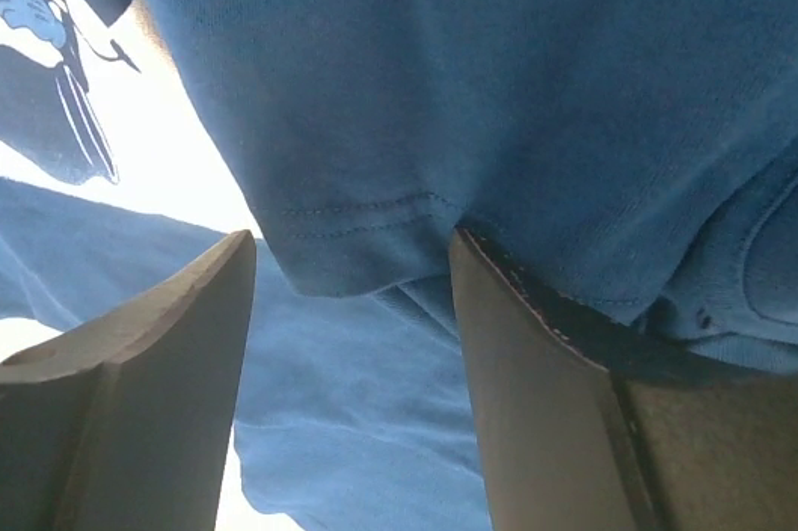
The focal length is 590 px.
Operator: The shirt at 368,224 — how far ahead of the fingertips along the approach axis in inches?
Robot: It's 0.2 in.
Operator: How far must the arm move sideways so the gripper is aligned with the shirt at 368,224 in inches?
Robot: About 0.2 in to the right.
